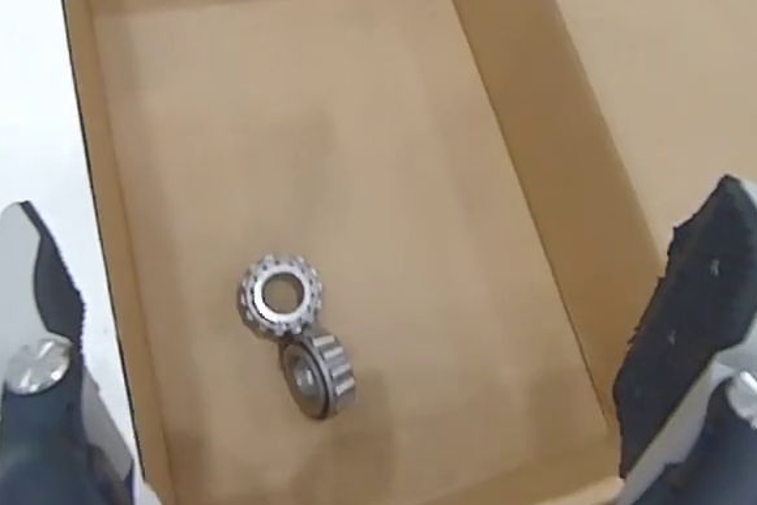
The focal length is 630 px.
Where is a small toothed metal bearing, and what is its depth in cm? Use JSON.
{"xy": [282, 291], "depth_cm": 28.0}
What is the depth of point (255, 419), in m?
0.26
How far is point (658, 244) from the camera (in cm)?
26.1
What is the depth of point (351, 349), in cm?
28.1
